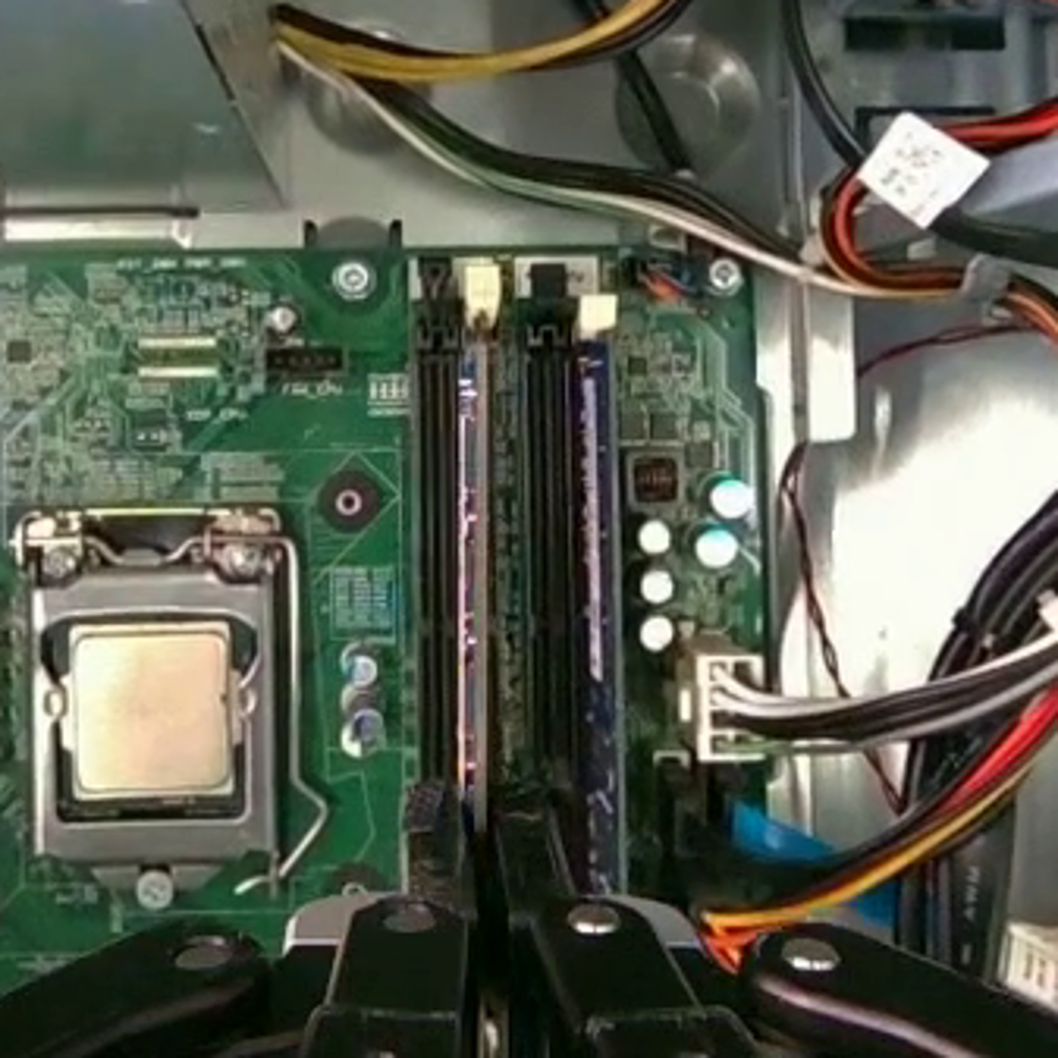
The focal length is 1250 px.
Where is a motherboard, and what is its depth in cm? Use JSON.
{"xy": [17, 610], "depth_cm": 23.7}
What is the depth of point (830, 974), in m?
0.096
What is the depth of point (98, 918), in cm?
23.7
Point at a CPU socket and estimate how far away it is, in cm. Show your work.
Position in the image: (158, 604)
Edge pixels: (156, 513), (156, 864)
Size in the image = 864 - 513 = 351 px
True size ~ 6.6 cm
Depth = focal length * true size / size in the image = 1250 * 6.6 / 351 = 23.5 cm
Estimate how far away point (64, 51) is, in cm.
13.6
